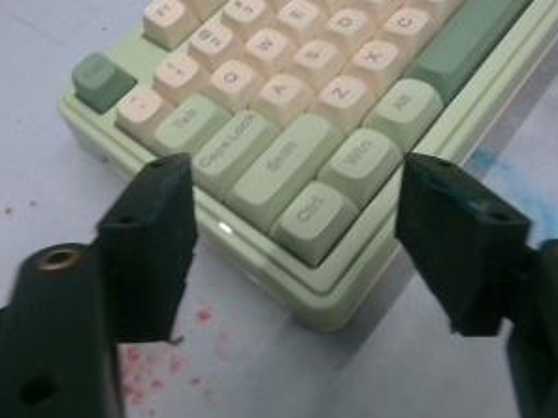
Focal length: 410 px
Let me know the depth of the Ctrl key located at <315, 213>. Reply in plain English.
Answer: That's 11.7 centimeters.
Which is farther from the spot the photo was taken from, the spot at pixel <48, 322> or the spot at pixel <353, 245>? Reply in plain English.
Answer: The farther one is the spot at pixel <353, 245>.
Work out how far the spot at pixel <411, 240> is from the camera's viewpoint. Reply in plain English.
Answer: 9.9 centimeters, roughly.
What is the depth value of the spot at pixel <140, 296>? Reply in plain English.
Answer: Approximately 7.8 centimeters.
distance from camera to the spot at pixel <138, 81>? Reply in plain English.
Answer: About 16.1 centimeters from the camera.
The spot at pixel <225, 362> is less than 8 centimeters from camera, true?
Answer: no
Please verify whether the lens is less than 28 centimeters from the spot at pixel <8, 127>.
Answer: yes
